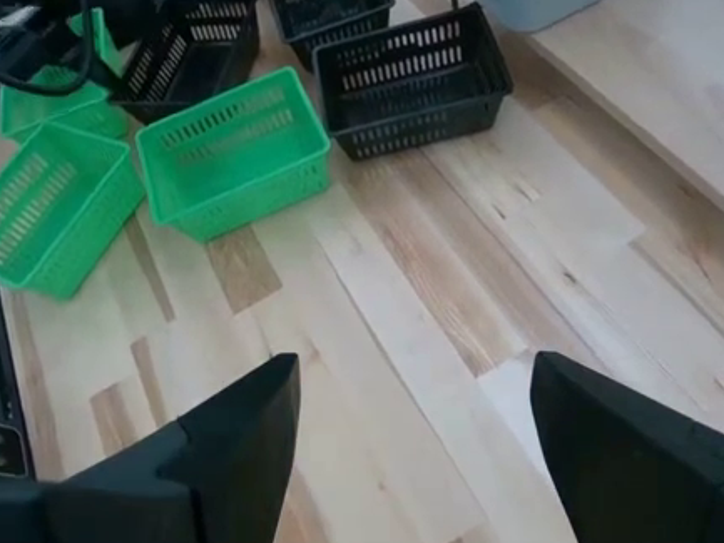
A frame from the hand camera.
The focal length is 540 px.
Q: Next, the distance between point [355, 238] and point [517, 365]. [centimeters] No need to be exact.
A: The 3D distance between point [355, 238] and point [517, 365] comes to 17 cm.
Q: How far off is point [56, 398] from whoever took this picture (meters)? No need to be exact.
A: Point [56, 398] lies at roughly 0.45 m from the camera.
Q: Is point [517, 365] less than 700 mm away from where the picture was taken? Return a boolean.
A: true
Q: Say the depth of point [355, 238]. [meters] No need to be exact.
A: From the viewpoint of this photo, point [355, 238] is 0.46 m away.
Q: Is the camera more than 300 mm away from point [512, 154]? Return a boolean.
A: true
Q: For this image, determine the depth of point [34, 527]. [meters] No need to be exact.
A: The range from the camera to point [34, 527] is 0.03 m.
